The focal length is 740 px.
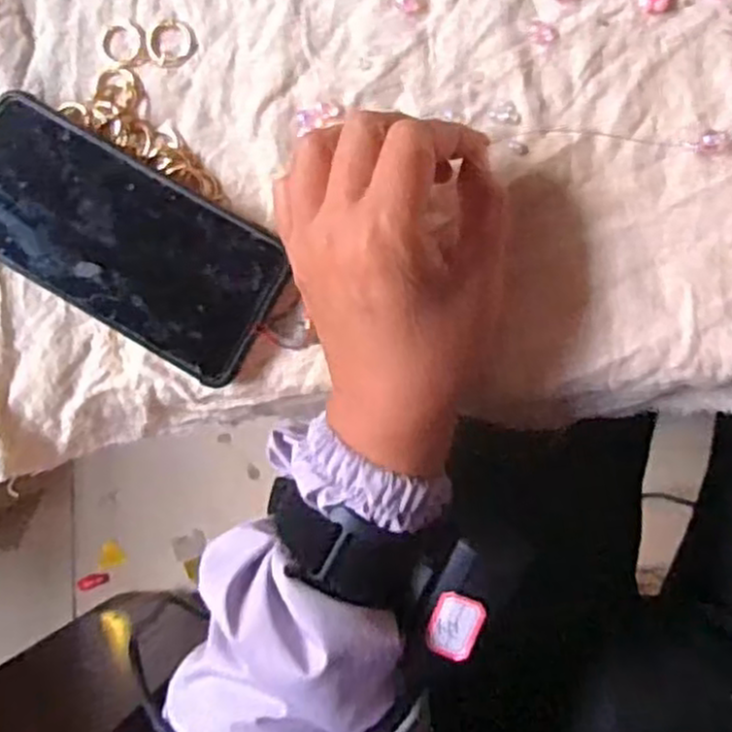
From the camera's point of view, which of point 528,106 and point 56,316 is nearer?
point 528,106

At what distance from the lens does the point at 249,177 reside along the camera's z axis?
34.8 cm

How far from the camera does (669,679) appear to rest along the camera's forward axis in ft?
1.24

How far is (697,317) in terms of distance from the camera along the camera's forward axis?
0.32 metres

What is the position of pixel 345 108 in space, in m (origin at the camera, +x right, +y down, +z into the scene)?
(-0.009, -0.125, 0.334)

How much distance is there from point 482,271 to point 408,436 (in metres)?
0.07

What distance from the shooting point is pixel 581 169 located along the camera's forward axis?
0.32m

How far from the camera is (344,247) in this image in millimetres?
271

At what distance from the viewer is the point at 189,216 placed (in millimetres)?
337

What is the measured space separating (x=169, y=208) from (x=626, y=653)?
31.9 cm

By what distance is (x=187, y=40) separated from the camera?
34.5 centimetres

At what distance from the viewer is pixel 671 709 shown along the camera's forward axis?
35.8cm

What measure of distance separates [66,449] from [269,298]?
0.431ft

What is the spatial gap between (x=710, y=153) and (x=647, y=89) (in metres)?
0.04

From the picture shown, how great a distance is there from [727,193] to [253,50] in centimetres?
22.9

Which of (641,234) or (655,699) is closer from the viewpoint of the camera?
(641,234)

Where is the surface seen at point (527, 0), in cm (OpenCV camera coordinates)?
(7.6, -17.2, 31.5)

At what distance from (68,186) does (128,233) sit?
0.04 metres

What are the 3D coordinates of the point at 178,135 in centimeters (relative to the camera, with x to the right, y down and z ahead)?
(-9.0, -11.5, 34.9)

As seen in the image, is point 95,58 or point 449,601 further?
point 95,58

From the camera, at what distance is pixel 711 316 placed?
314 millimetres
